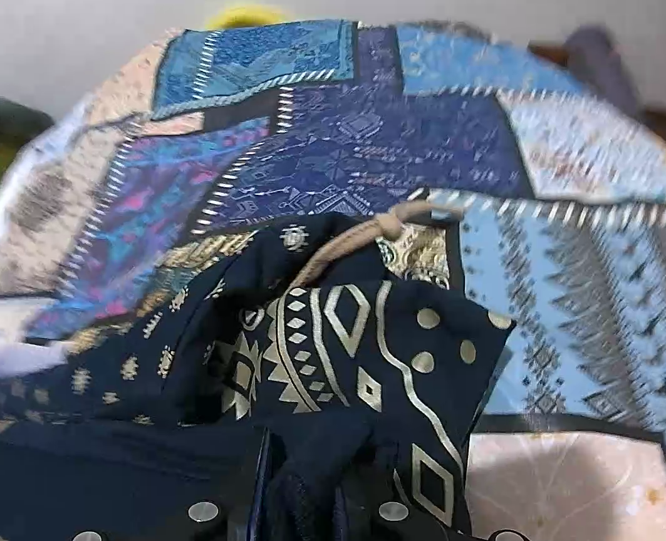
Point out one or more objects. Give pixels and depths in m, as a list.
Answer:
- beige drawstring (358, 243): 0.173 m

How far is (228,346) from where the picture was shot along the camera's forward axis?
0.16 metres

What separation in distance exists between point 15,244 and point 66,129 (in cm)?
20.4

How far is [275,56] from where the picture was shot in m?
0.41

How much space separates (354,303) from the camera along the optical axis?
0.14 meters

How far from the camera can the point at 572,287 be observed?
0.16m

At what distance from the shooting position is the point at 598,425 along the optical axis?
0.353 feet

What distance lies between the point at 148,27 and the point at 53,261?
3.594ft

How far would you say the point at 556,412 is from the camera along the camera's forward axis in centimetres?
11.4

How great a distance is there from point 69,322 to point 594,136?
41.9cm

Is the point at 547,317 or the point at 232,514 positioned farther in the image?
the point at 547,317

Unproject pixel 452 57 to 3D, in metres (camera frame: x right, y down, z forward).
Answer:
(0.130, -0.233, 0.355)

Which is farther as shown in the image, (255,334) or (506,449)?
(255,334)

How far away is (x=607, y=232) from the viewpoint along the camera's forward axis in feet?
0.58

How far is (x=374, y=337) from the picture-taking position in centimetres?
13.6

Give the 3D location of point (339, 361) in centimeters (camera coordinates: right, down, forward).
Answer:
(0.2, 3.3, 13.6)

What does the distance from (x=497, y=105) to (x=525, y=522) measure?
287 mm

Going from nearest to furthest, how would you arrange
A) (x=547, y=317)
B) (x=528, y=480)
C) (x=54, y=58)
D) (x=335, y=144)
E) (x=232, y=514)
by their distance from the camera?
1. (x=232, y=514)
2. (x=528, y=480)
3. (x=547, y=317)
4. (x=335, y=144)
5. (x=54, y=58)
